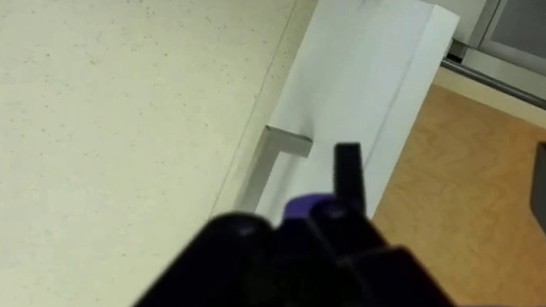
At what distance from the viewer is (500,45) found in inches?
29.47

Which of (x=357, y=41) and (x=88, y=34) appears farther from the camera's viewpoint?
(x=88, y=34)

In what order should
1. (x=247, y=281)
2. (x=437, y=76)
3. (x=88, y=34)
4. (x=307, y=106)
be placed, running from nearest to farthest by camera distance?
(x=247, y=281) < (x=437, y=76) < (x=307, y=106) < (x=88, y=34)

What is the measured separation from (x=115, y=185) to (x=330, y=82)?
87.6 centimetres

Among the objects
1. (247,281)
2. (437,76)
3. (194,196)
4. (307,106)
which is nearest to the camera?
(247,281)

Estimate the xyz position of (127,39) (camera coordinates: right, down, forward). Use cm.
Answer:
(-26.3, -20.9, 109.9)

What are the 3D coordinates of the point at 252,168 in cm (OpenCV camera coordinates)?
(-1.3, 1.0, 40.7)

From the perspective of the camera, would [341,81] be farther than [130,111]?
No

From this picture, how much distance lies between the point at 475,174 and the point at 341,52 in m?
0.207

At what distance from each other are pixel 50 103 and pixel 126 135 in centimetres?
14.3

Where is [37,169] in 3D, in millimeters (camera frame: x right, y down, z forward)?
(-429, 27, 1143)

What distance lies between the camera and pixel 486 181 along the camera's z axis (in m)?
0.530

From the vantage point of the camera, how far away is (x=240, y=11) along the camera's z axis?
113.3 cm

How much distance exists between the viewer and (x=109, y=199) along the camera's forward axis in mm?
1206

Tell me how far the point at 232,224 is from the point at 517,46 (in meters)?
0.766

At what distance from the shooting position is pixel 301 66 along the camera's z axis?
45.4 cm

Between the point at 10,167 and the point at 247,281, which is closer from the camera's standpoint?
the point at 247,281

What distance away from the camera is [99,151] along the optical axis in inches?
45.82

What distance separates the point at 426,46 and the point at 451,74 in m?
0.055

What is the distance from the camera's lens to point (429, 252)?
543mm

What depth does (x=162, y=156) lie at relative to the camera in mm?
1203

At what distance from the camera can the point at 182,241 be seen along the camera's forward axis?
1292 millimetres

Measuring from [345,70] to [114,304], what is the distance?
41.52 inches
